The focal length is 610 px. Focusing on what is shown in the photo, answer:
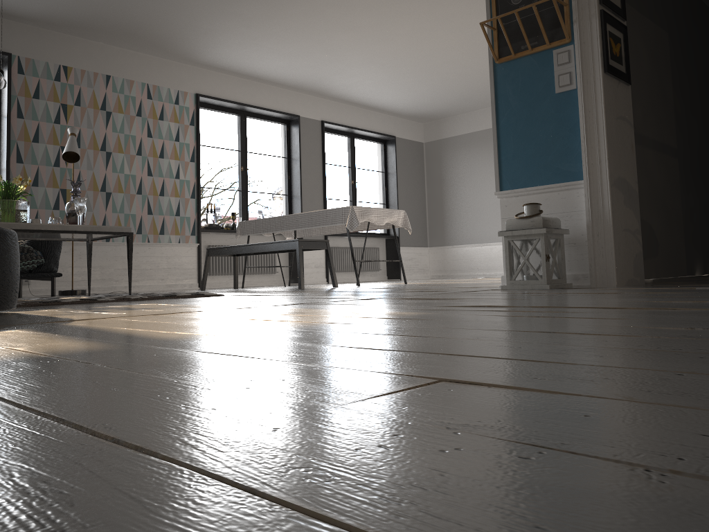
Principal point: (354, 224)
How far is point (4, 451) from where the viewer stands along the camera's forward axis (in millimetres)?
399

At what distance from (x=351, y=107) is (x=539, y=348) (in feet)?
32.4

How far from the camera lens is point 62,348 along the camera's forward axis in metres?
1.02

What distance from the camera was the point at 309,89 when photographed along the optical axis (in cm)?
945

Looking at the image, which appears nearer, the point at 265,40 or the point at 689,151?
the point at 689,151

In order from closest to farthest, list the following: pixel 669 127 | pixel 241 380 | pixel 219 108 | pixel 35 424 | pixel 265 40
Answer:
pixel 35 424, pixel 241 380, pixel 669 127, pixel 265 40, pixel 219 108

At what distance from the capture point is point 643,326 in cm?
109

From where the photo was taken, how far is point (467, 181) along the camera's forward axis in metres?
11.1

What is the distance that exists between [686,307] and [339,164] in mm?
52950

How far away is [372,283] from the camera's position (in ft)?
25.3

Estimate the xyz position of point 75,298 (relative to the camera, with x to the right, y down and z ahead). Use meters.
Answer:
(-1.60, 0.43, 3.51)

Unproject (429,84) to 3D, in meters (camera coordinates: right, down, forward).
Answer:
(1.15, -2.15, 9.41)

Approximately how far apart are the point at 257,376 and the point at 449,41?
7545 mm

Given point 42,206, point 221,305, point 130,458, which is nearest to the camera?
point 130,458

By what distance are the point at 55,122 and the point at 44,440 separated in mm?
7342

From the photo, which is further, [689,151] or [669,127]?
[689,151]

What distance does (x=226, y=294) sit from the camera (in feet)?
14.8

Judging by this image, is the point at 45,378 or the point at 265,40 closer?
the point at 45,378

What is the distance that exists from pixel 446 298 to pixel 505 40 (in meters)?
2.00

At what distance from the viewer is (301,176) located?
948 centimetres

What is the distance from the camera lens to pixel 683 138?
581 centimetres

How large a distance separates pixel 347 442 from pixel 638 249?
3549mm

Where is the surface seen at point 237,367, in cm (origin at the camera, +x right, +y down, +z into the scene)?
(-14, 17, 74)
